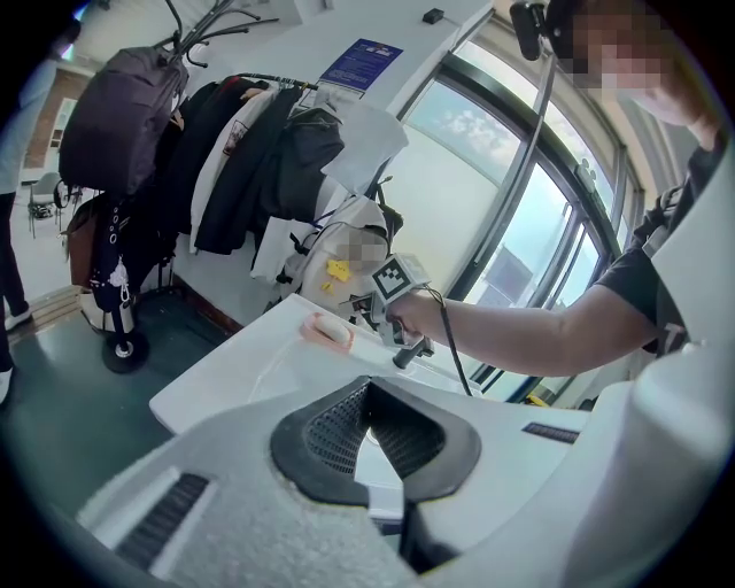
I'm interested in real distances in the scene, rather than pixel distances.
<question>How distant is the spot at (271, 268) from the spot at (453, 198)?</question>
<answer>1195 mm.</answer>
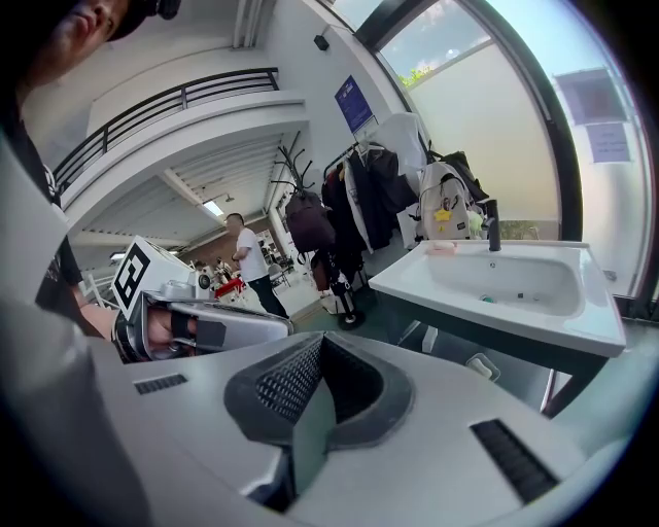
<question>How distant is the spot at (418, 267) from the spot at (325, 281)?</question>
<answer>868 mm.</answer>
